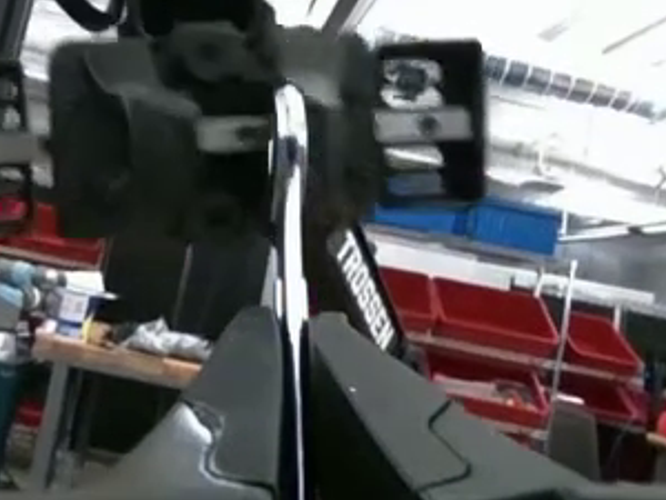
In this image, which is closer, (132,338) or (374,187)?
(374,187)

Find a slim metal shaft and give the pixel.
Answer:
(287, 292)

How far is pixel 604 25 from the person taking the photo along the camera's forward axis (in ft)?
12.568

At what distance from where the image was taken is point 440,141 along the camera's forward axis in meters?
0.251

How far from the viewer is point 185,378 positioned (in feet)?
7.215

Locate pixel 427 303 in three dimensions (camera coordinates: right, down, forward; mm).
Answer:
(430, 249, 3532)

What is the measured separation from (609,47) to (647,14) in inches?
13.90

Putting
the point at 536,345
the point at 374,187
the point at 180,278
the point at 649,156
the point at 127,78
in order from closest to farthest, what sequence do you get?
the point at 127,78 < the point at 374,187 < the point at 536,345 < the point at 180,278 < the point at 649,156

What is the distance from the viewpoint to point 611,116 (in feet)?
14.608

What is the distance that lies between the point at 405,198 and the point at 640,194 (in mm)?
5218

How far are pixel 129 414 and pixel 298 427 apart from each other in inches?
130.83

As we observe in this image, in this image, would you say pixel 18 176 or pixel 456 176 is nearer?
pixel 18 176

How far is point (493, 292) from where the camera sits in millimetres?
3621

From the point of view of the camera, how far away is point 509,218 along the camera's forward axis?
140.47 inches

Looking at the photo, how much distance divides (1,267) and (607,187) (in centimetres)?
404.6

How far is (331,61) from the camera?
0.726 feet

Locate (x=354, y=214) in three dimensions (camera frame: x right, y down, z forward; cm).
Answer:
(0.6, -1.1, 23.2)

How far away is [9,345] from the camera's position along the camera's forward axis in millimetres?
2124
